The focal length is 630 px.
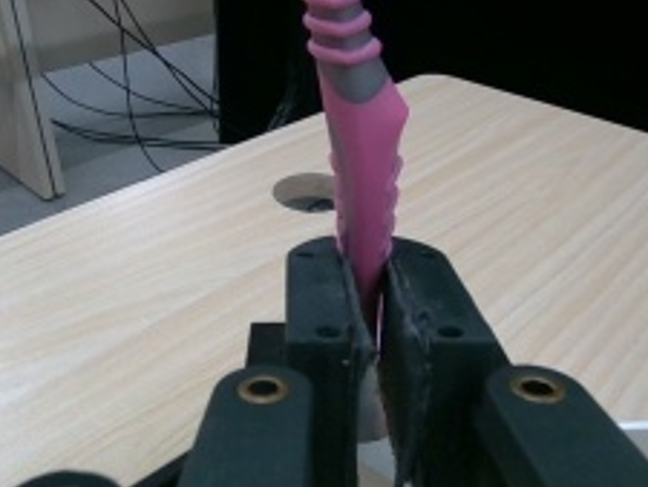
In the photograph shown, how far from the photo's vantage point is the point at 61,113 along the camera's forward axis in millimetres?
1880

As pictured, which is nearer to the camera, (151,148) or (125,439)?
(125,439)

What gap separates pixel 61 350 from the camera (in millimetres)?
262

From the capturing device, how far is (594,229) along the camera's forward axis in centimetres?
36.0

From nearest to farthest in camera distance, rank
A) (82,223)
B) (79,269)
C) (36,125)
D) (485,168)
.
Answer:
(79,269), (82,223), (485,168), (36,125)

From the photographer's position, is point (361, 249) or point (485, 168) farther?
point (485, 168)

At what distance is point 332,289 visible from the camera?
0.288 ft

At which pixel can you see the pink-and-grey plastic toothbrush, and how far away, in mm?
[358, 159], 81 mm

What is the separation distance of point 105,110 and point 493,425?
6.610 feet

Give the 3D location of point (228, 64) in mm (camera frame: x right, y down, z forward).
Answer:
(-209, -391, 1369)

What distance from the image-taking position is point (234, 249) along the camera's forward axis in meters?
0.330

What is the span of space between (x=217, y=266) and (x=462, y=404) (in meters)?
0.249

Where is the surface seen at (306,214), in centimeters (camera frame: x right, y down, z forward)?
(-1.0, -1.7, 36.3)

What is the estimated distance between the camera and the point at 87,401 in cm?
23.8

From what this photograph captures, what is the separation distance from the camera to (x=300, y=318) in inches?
3.18

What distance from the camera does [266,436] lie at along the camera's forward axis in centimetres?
6.2

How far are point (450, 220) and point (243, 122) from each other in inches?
45.99

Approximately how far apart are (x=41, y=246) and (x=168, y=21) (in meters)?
1.351
